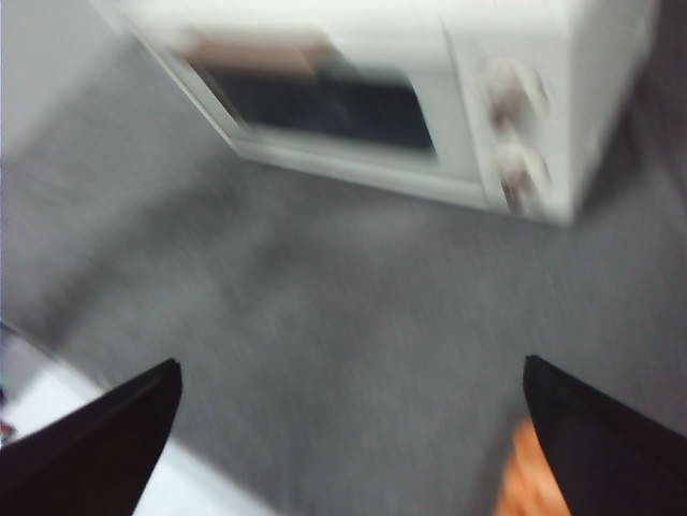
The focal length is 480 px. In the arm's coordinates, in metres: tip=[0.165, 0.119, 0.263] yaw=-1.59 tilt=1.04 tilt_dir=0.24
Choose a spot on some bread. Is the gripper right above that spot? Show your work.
Bread: pixel (531, 484)
Spot straight below the gripper: (503, 511)
Gap right in the picture ≈ 0.021 m
Gap up in the picture ≈ 0.011 m
Picture right, in the arm's axes = (cos(yaw), sin(yaw)) = (cos(-1.59), sin(-1.59)) = (-0.019, -1.000)
Picture up, in the arm's axes = (-sin(yaw), cos(yaw)) = (1.000, -0.019)
Move = gap right × picture right + gap up × picture up = 0.021 × (-0.019, -1.000) + 0.011 × (1.000, -0.019) = (0.011, -0.021) m
New position = tip + move = (0.165, 0.119) + (0.011, -0.021) = (0.176, 0.098) m
Distance to move = √(0.011² + (-0.021)²) = 0.024 m
Lined up (within 0.02 m)? 0.024 ≥ 0.02, so no
